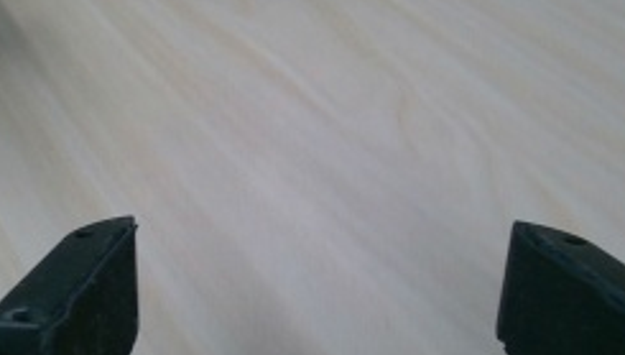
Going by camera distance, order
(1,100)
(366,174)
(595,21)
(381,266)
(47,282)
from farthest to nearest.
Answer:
(595,21)
(1,100)
(366,174)
(381,266)
(47,282)

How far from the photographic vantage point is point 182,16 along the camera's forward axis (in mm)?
246

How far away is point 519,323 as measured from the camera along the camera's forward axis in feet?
0.323

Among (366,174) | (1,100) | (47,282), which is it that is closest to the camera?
(47,282)

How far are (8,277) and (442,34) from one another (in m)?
0.189

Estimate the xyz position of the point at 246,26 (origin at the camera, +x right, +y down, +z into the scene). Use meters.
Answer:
(-0.029, -0.065, 0.242)

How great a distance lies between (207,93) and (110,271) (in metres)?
0.146

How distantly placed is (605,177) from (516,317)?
0.382ft

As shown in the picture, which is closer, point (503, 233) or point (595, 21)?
point (503, 233)

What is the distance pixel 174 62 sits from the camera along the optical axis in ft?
0.750

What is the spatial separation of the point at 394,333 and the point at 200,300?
0.192ft

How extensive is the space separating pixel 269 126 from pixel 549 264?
0.133m

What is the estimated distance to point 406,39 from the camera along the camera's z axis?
0.236m

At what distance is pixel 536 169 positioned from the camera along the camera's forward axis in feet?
0.644

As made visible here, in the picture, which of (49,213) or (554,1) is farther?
(554,1)

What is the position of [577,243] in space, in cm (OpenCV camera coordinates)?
(4.3, 1.1, 9.3)

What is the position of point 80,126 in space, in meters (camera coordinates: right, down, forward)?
(-0.090, -0.020, 0.209)

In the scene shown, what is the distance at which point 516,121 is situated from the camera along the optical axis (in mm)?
209

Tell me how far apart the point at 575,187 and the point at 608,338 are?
0.126m

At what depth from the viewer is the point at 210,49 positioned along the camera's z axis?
0.233m

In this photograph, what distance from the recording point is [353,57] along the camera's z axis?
9.04 inches

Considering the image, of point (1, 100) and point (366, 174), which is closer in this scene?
point (366, 174)

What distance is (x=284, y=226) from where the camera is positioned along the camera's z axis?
0.182 metres
